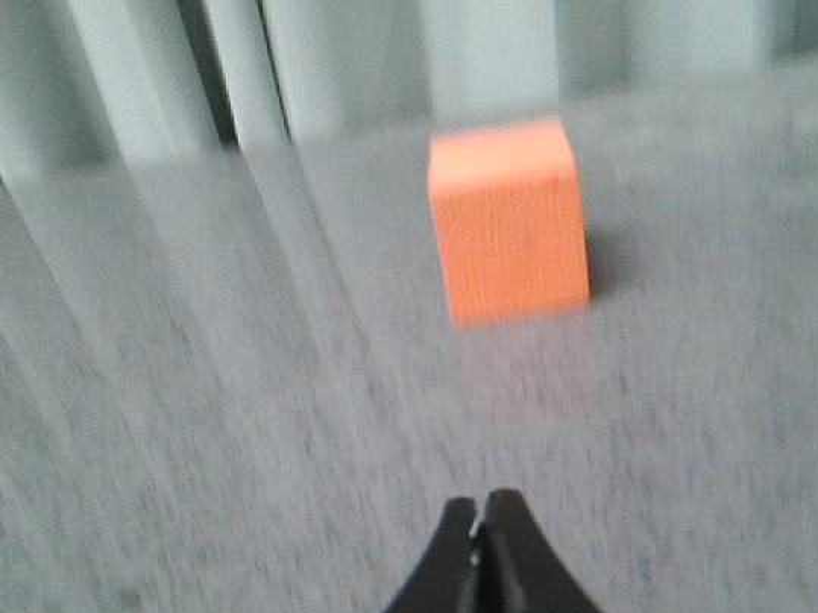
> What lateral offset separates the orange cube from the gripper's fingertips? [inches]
right 0.3
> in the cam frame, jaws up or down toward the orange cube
up
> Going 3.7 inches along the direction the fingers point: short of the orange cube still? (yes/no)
yes
